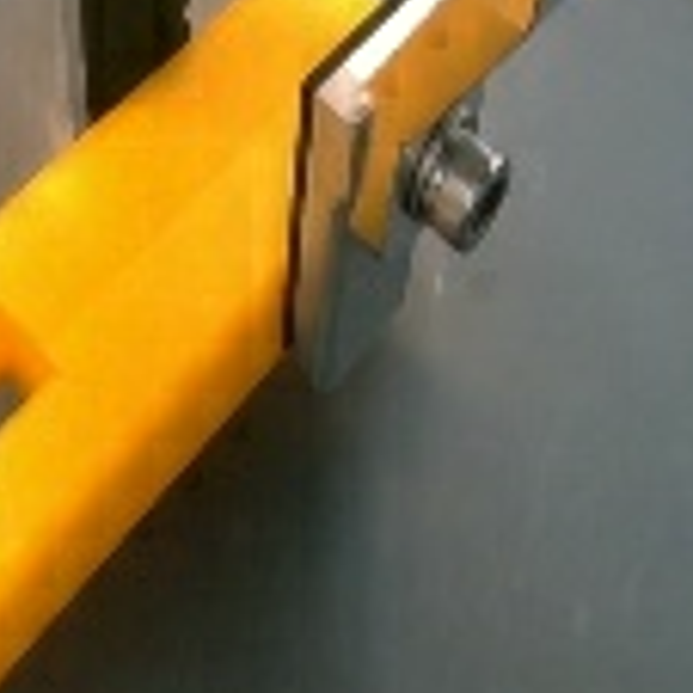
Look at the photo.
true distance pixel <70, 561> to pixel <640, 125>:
14 centimetres
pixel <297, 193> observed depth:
12 centimetres
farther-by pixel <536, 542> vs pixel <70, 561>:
4 centimetres
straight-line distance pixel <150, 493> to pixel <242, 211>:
3 centimetres
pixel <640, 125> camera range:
21 centimetres
